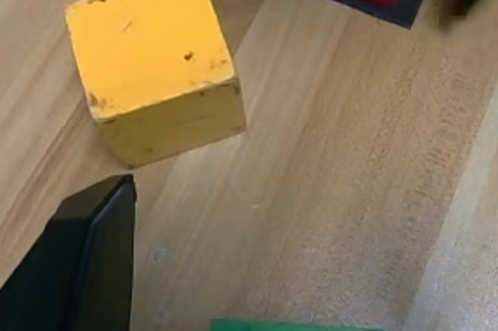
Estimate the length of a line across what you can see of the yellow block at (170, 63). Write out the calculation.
Real span ≈ 3.9 cm
Edge pixels: (86, 90), (226, 46)
Span in the image = √((226 − 86)² + (90 − 46)²) = 147 px
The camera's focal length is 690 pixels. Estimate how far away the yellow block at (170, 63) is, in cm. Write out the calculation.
Distance = focal length × real span / span in the image = 690 × 3.9 / 147 = 18.3 cm
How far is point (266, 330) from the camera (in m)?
0.152
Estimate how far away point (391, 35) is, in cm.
22.4
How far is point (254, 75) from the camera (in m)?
0.222
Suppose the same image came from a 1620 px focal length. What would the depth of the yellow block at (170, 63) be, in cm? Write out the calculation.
Distance = focal length × real span / span in the image = 1620 × 3.9 / 147 = 43.0 cm
